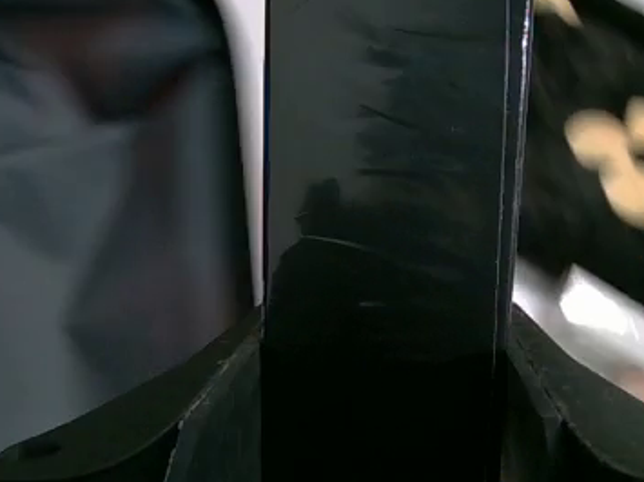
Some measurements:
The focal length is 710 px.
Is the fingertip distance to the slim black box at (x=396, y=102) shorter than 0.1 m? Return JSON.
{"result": true}
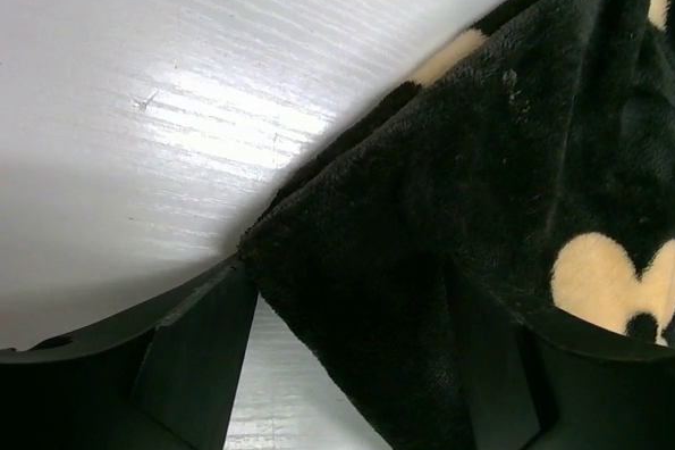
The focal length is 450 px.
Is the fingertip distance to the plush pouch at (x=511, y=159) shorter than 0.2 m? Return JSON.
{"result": true}
